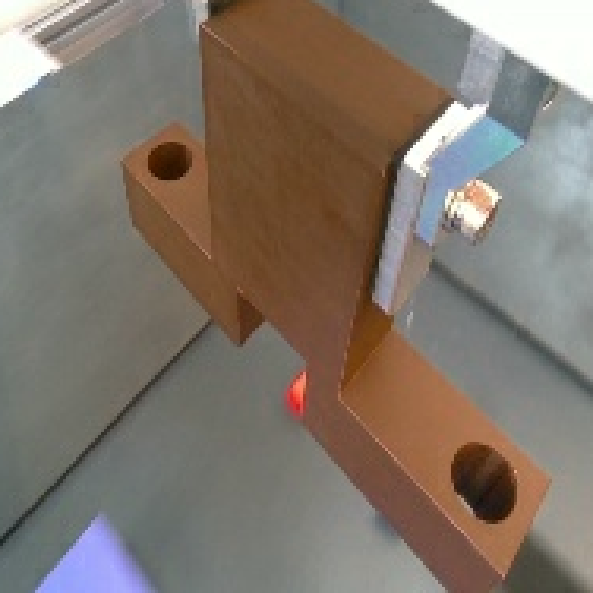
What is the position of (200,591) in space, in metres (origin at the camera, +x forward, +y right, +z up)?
(0.364, -0.072, -0.165)

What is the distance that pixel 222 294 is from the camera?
0.19m

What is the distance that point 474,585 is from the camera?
0.500ft

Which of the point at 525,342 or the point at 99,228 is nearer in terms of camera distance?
the point at 99,228

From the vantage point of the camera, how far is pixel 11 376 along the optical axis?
372mm

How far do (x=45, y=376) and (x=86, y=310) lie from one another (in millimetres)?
51

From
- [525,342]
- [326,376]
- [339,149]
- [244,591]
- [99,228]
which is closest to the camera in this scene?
[339,149]

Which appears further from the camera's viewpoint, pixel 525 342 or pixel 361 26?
pixel 361 26

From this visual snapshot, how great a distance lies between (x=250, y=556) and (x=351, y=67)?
12.63 inches

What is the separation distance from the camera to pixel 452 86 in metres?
0.52

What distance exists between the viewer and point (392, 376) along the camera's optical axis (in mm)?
170

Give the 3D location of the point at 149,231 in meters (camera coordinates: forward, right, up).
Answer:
(0.220, -0.066, 0.022)

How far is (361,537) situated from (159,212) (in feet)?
0.88

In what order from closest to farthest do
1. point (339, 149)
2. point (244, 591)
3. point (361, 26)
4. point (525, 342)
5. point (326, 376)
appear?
point (339, 149), point (326, 376), point (244, 591), point (525, 342), point (361, 26)

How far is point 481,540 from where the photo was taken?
0.478ft

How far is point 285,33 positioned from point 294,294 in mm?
57

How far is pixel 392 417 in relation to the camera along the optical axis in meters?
0.16

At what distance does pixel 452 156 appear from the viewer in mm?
102

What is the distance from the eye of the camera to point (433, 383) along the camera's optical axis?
0.17 meters

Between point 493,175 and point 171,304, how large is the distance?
0.32 meters

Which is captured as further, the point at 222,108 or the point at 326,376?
the point at 326,376

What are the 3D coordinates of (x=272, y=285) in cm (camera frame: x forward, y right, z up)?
(16.1, -0.8, 0.3)
